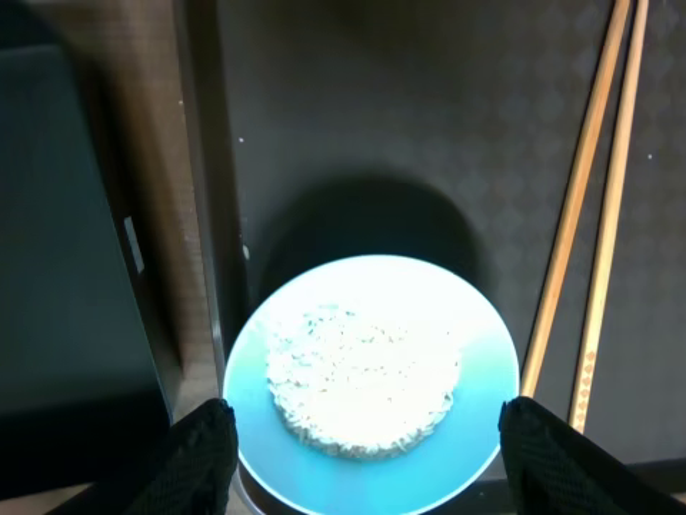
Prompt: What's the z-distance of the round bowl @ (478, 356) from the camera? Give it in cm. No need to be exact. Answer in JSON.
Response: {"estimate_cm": 21}

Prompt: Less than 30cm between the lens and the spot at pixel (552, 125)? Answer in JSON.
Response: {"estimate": true}

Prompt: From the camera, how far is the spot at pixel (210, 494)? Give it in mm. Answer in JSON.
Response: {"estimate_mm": 85}

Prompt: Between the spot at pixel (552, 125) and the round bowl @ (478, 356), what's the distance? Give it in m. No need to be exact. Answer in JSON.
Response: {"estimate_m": 0.11}

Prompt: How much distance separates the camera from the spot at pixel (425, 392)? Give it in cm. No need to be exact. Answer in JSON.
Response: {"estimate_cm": 22}

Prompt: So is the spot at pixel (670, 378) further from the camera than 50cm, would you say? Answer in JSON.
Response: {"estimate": false}

